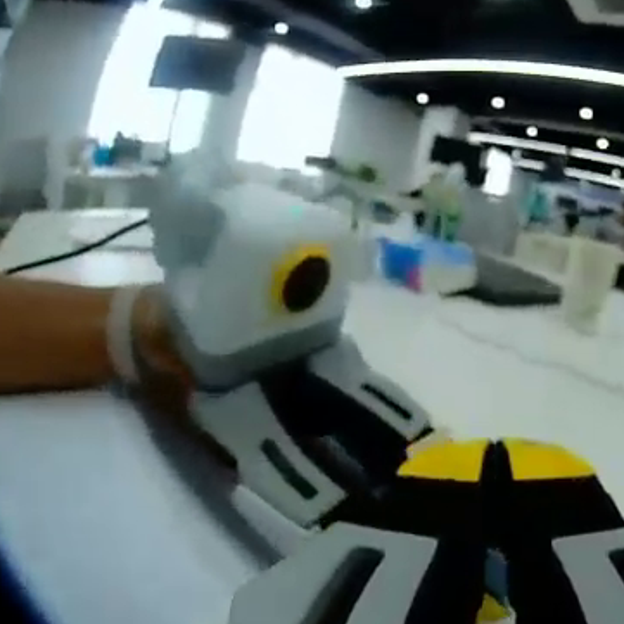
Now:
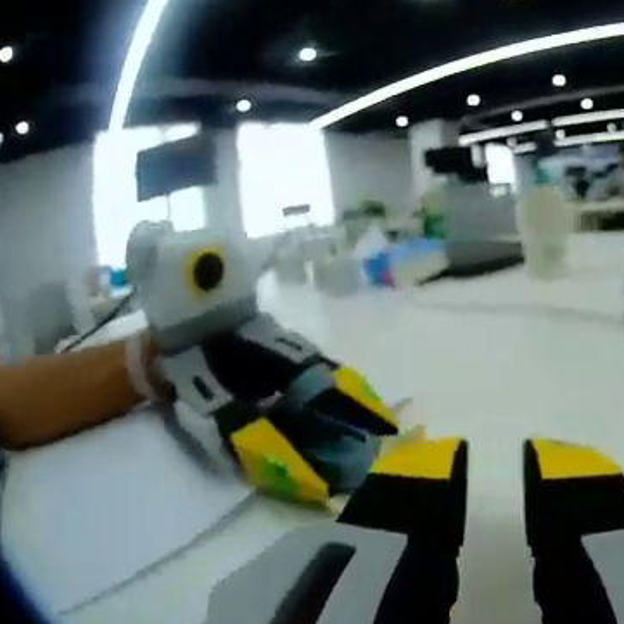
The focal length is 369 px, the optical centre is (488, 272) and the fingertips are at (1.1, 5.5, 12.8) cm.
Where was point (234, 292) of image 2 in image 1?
[322, 313]
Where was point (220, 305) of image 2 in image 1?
[301, 329]
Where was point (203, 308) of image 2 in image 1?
[277, 331]
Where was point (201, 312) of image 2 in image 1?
[273, 335]
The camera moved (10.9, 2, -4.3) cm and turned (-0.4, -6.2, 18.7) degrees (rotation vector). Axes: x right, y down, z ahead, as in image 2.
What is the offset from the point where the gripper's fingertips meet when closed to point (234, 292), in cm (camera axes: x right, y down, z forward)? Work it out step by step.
In image 1: (322, 313)
Lens distortion: too large to triangulate
Depth by eye ≈ 18.2 cm
Right of the camera ≈ -15.2 cm
Down from the camera ≈ 1.2 cm
Offset = (right, down, depth) - fingertips = (-15.2, 1.2, 18.2) - (1.1, 5.5, 12.8) = (-16.3, -4.3, 5.4) cm
Between the fingers? no
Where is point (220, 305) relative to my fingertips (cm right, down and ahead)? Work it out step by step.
In image 1: (301, 329)
Lens distortion: too large to triangulate
Depth by eye ≈ 17.3 cm
Right of the camera ≈ -15.7 cm
Down from the camera ≈ 1.9 cm
Offset = (right, down, depth) - fingertips = (-15.7, 1.9, 17.3) - (1.1, 5.5, 12.8) = (-16.8, -3.6, 4.5) cm
Between the fingers? no
